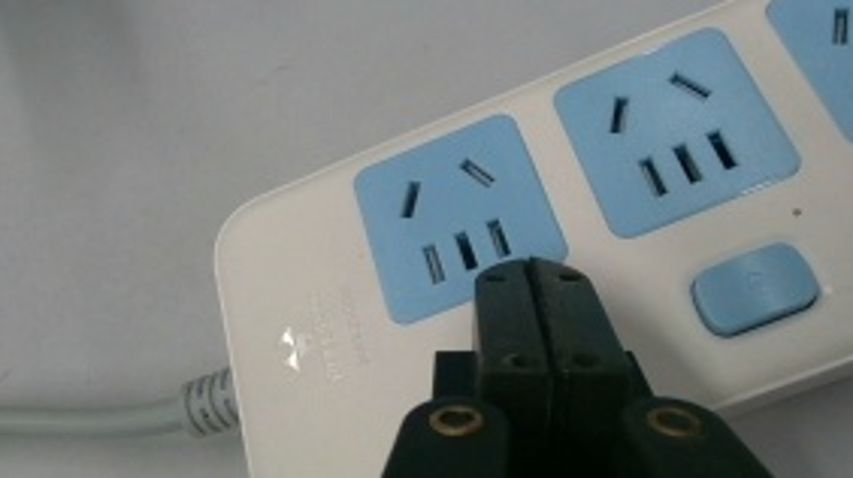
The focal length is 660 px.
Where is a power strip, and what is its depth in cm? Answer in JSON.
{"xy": [806, 170], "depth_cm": 11.1}
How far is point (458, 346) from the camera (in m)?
0.11
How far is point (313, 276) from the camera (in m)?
0.13
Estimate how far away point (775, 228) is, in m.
0.11
